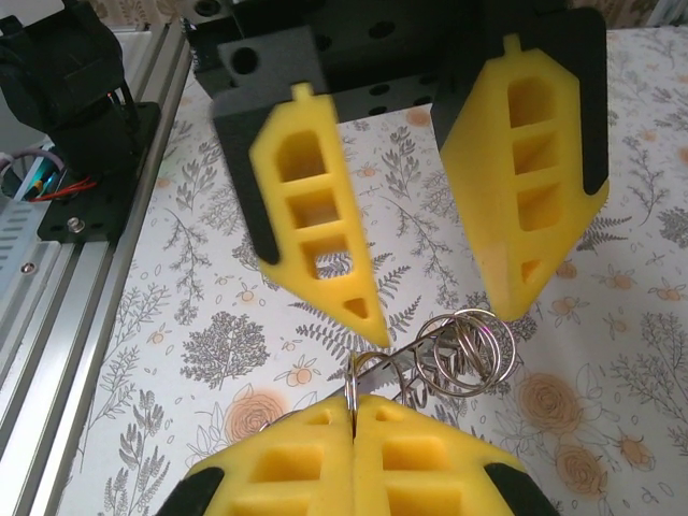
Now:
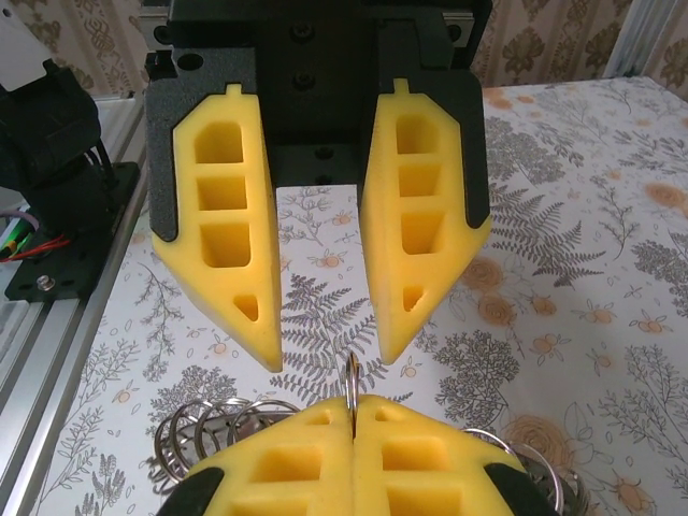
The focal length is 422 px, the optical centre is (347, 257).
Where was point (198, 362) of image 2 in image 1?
[227, 309]
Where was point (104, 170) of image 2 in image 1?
[126, 110]
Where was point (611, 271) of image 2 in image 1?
[635, 237]
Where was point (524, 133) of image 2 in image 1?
hidden
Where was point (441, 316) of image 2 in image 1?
[463, 273]
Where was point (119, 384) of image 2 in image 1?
[153, 326]
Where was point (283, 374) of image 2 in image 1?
[308, 324]
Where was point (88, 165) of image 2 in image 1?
[111, 106]
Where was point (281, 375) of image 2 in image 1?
[306, 325]
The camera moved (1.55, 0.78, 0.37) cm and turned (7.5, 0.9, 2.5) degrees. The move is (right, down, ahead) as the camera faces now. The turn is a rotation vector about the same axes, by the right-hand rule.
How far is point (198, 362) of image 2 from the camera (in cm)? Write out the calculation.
In image 1: (227, 309)
Lens distortion: small
Corrected for the turn = (227, 309) rotated by (-7.5, -0.9, -2.5) degrees = (220, 372)
Shift in x = 220 - 198 = 22 px
Pixels from centre = 220 - 347 = -127 px
Depth = (focal length × move right - pixels from centre × move ahead) / shift = (422 × 1.55 - (-127) × 0.37) / 22 = (654.1 - (-46.99)) / 22 = 701.09 / 22 = 31.9 cm
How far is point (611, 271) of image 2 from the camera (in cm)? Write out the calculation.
In image 1: (635, 237)
Lens distortion: small
Corrected for the turn = (635, 237) rotated by (-7.5, -0.9, -2.5) degrees = (626, 280)
Shift in x = 626 - 611 = 15 px
Pixels from centre = 626 - 347 = 279 px
Depth = (focal length × move right - pixels from centre × move ahead) / shift = (422 × 1.55 - 279 × 0.37) / 15 = (654.1 - 103.23) / 15 = 550.87 / 15 = 36.7 cm
